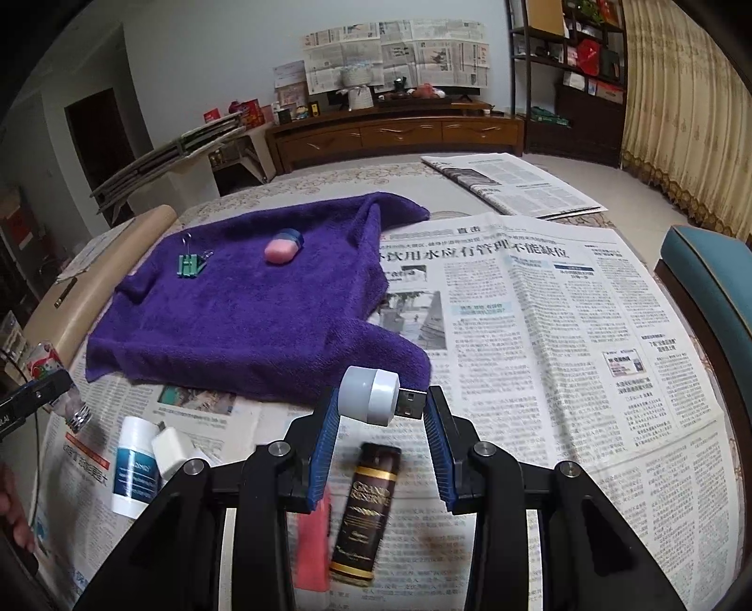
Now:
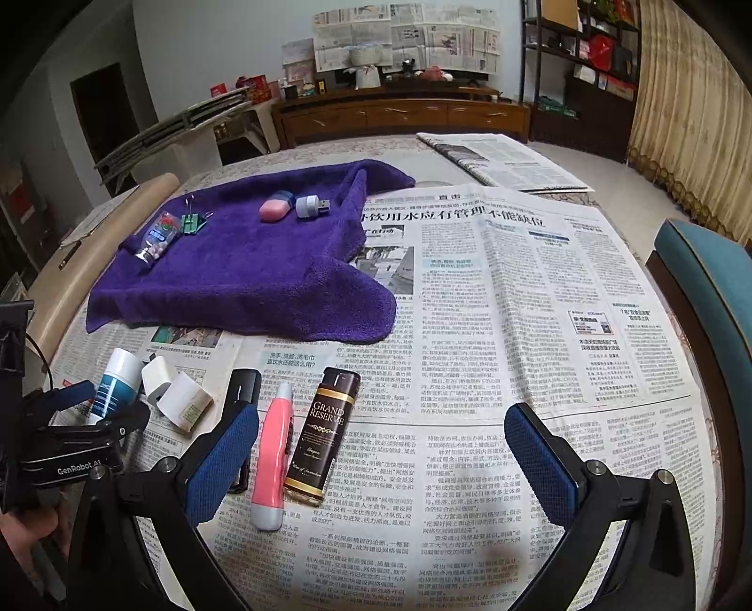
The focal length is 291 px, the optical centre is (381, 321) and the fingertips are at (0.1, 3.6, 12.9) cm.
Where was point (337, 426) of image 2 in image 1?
[383, 507]
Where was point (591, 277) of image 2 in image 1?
[619, 310]
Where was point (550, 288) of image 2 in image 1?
[583, 329]
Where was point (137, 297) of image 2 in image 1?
[136, 354]
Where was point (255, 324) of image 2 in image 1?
[273, 391]
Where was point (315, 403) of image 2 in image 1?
[355, 484]
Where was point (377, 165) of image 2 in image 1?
[390, 198]
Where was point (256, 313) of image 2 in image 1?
[274, 381]
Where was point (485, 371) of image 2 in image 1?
[529, 430]
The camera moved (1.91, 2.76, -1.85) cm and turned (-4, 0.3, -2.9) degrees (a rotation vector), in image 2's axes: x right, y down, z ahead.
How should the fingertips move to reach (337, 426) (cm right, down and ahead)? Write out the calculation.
Same point in image 1: (383, 507)
Lens distortion: too large to triangulate
Depth ≈ 14.7 cm
Right of the camera ≈ -2.3 cm
Down from the camera ≈ 5.6 cm
From the fingertips = (right, down, depth) − fingertips = (-2.3, 5.6, 14.7) − (0.1, 3.6, 12.9) = (-2.4, 2.0, 1.8) cm
Between the fingers? no
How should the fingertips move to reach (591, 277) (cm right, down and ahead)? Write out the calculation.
Same point in image 1: (619, 310)
Lens distortion: too large to triangulate
Depth ≈ 21.1 cm
Right of the camera ≈ 19.1 cm
Down from the camera ≈ -4.0 cm
From the fingertips = (right, down, depth) − fingertips = (19.1, -4.0, 21.1) − (0.1, 3.6, 12.9) = (19.0, -7.6, 8.2) cm
Between the fingers? no
